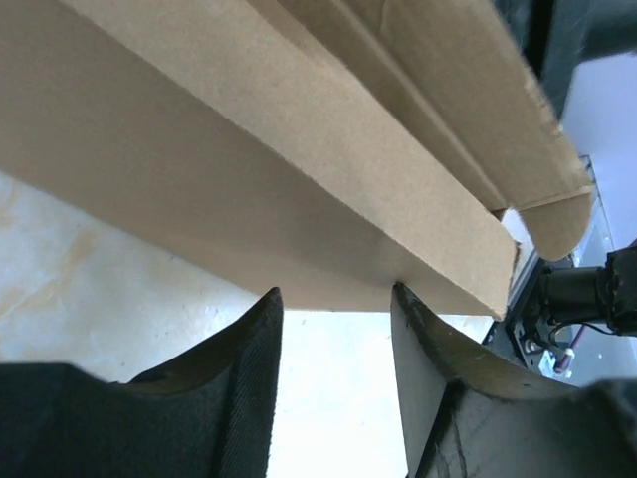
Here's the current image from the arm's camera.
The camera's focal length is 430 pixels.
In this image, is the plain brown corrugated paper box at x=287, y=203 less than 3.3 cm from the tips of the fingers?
no
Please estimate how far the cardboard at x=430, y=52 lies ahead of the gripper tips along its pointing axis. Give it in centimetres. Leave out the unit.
2.4
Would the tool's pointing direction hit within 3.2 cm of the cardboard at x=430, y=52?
no
